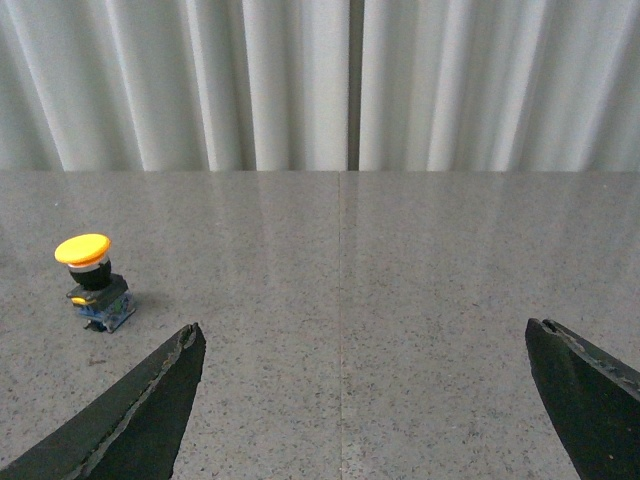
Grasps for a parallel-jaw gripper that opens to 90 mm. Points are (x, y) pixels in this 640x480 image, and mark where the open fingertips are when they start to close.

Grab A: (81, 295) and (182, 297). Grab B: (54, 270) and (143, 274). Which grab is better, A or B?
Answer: B

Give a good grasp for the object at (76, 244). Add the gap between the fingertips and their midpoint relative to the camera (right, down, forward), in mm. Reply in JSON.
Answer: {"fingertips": [[51, 289], [131, 265]], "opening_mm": 60, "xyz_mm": [-186, 27, 324]}

